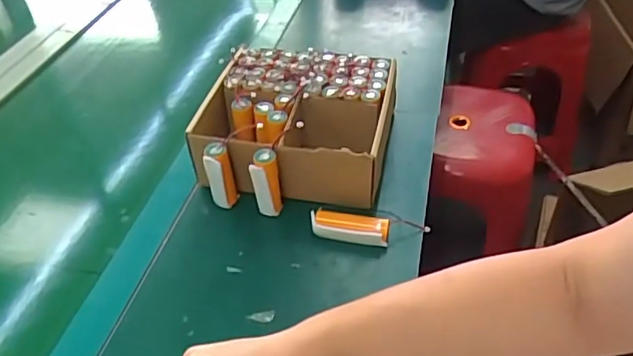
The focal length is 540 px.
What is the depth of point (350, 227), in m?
0.509
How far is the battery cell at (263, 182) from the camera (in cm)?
52.9
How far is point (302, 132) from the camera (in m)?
0.564
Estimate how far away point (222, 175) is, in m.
0.526
